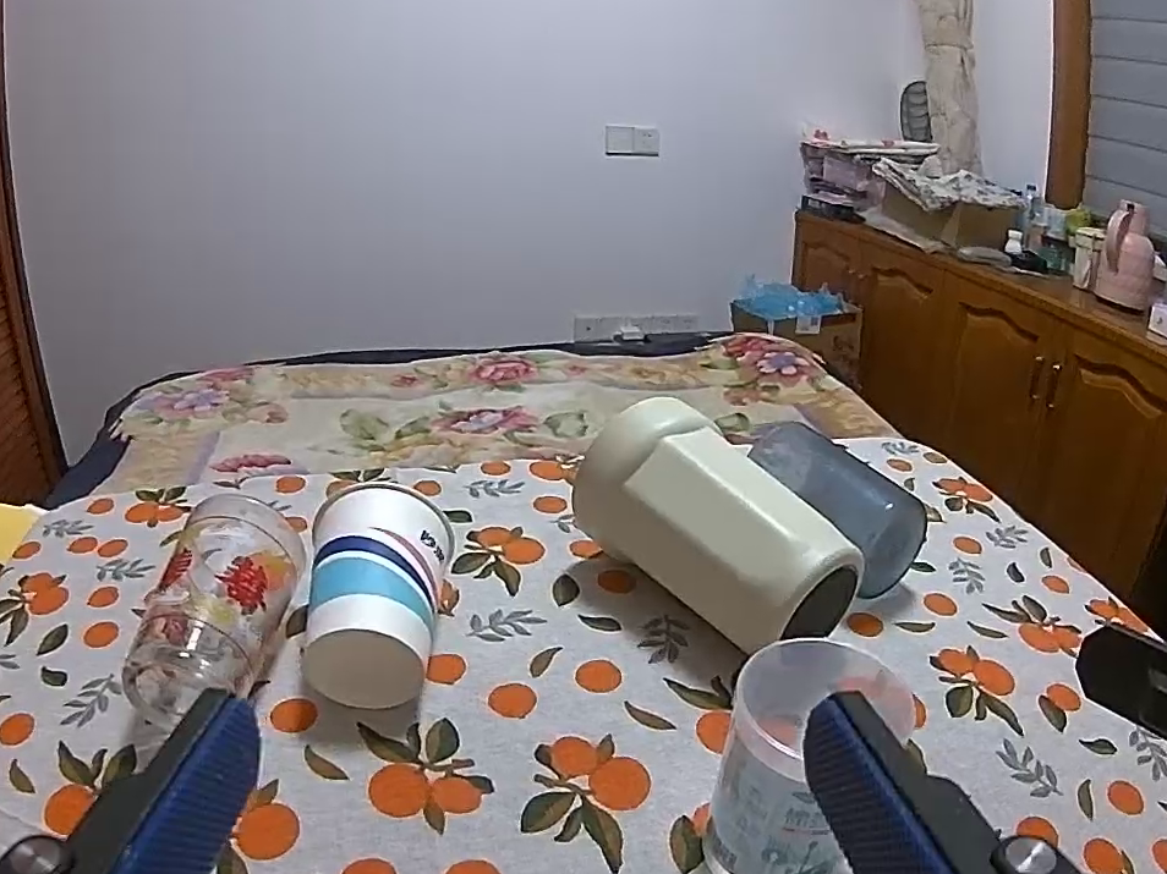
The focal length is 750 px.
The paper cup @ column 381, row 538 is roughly 0.055 metres across.
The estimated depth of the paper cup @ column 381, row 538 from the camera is 0.320 metres.
